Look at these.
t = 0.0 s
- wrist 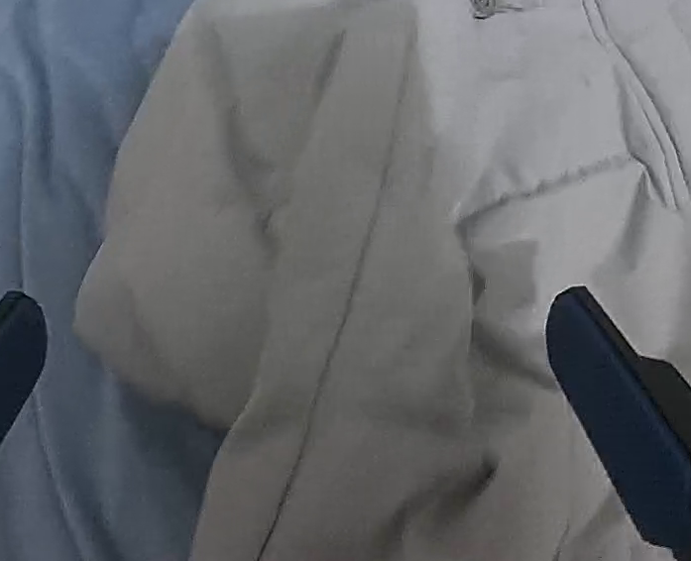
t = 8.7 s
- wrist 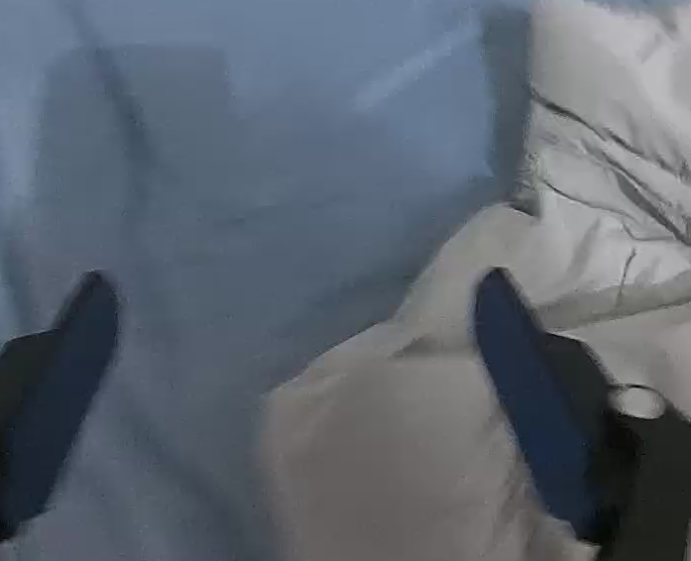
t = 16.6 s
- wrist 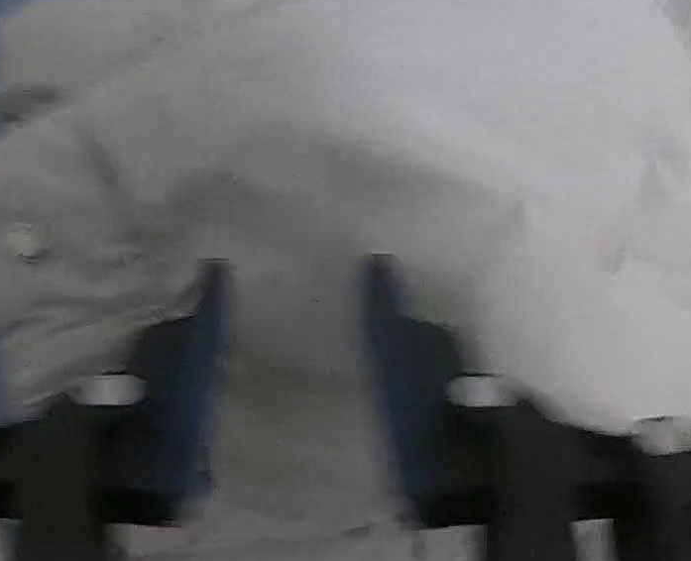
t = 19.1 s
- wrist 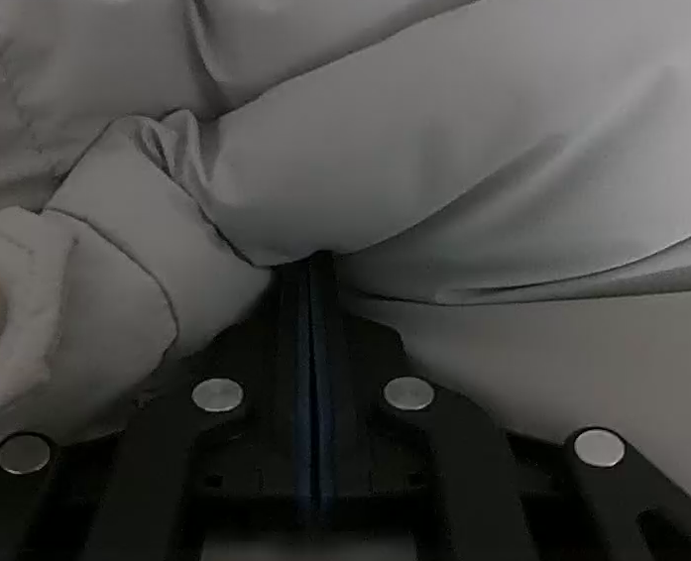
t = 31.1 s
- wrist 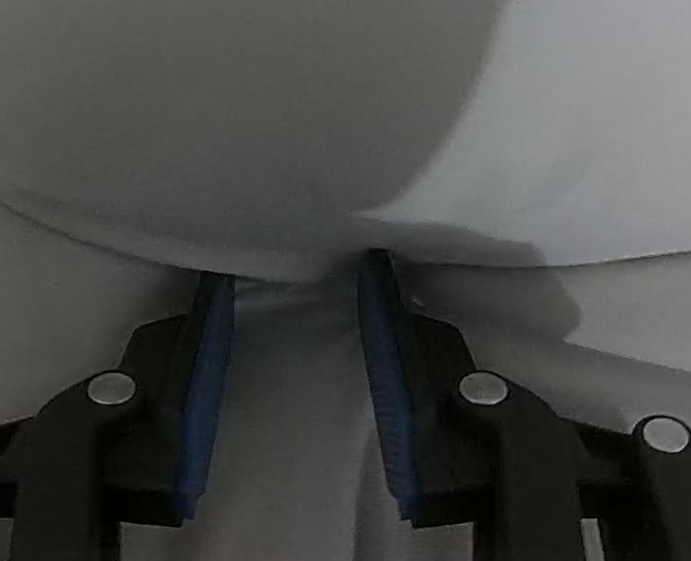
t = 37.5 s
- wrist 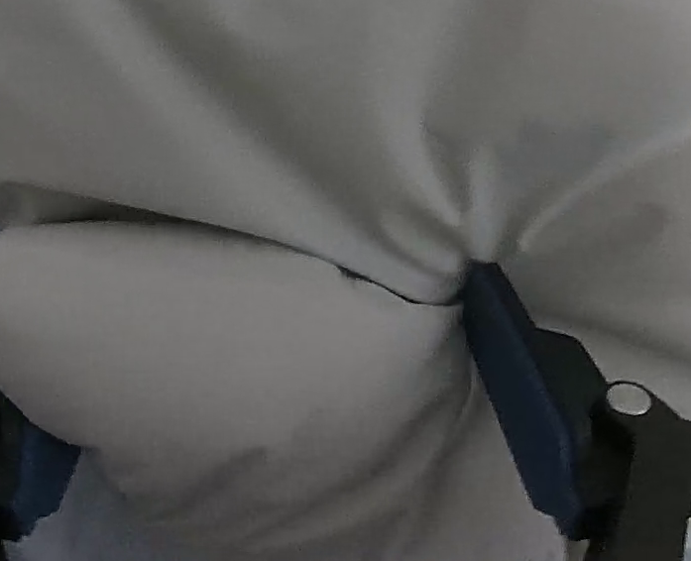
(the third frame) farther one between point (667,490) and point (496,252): point (496,252)
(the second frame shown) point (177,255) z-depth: 29.9 cm
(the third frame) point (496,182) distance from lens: 15.6 cm
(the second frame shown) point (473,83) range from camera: 33.4 cm
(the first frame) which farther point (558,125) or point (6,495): point (6,495)
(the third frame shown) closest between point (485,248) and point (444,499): point (444,499)
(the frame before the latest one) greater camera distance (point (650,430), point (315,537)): point (315,537)
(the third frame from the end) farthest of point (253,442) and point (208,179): point (208,179)
